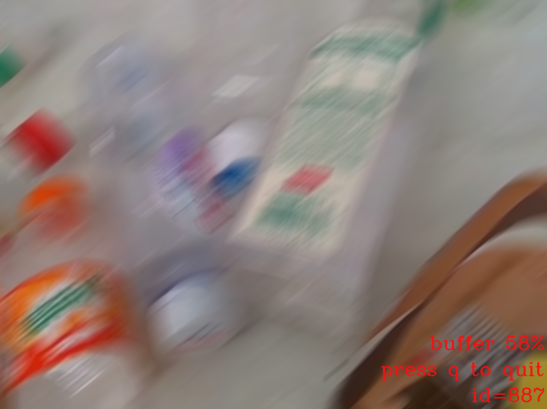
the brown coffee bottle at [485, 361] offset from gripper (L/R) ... 8 cm right
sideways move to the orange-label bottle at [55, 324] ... 7 cm left
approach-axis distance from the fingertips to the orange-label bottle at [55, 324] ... 11 cm
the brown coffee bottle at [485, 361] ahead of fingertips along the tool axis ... 6 cm
